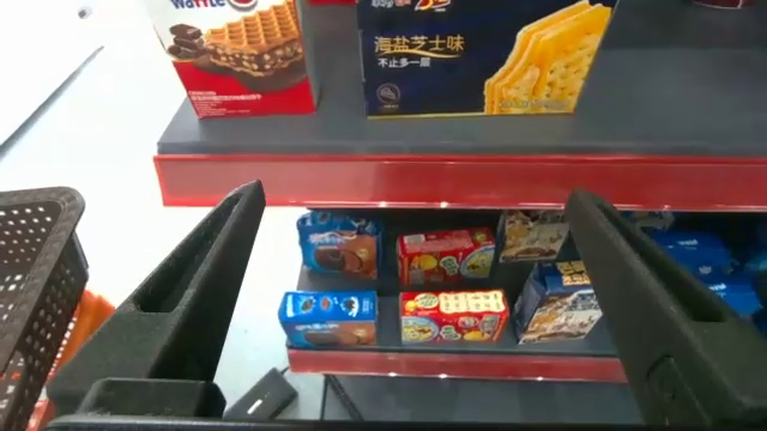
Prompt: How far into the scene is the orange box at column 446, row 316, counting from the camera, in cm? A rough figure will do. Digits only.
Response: 55

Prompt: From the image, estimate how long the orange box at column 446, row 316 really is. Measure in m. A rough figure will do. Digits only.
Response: 0.15

